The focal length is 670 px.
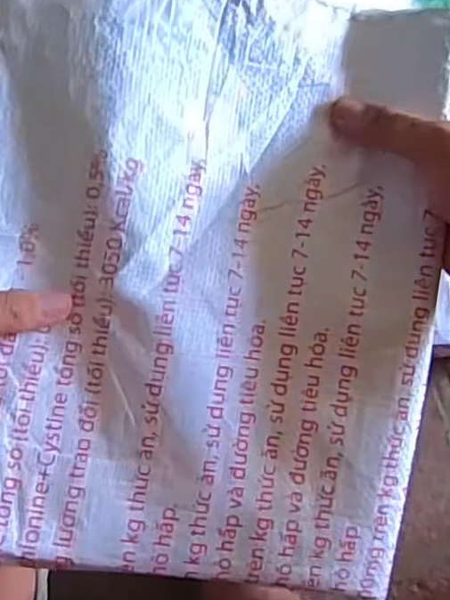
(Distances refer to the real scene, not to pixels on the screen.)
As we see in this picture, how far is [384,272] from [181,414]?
13.3 cm

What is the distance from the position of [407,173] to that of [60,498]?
10.03 inches

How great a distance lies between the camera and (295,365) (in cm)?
36.0

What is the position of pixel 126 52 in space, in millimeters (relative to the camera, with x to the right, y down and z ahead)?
(-52, -130, 354)

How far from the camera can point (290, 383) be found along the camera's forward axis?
359mm

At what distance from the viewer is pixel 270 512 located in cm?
35.2

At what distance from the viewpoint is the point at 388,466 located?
0.36 m

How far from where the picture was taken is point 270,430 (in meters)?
0.36

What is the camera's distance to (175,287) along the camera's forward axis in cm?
35.1

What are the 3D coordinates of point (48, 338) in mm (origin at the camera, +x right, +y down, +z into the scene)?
(-95, 21, 356)

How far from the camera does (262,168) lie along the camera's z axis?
0.37 meters

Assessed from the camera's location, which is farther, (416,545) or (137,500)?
(416,545)

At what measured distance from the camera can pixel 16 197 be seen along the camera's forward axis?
364mm

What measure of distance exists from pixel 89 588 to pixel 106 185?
1.474ft

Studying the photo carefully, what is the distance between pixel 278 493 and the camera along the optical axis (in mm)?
354

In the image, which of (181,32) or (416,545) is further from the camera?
(416,545)

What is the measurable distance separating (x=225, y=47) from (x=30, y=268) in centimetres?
15.9

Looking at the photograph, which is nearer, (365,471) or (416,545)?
(365,471)

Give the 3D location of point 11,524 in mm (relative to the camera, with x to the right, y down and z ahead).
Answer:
(-109, 115, 333)

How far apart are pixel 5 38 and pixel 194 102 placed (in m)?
0.11

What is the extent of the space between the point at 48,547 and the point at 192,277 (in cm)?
15.7
